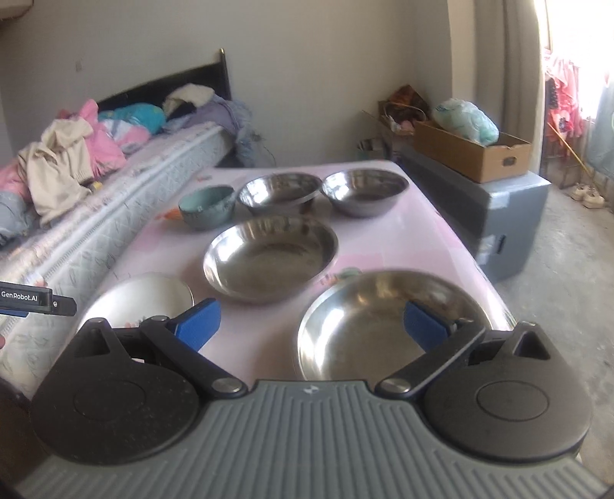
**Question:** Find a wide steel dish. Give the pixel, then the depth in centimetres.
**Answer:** [269, 255], 41 cm

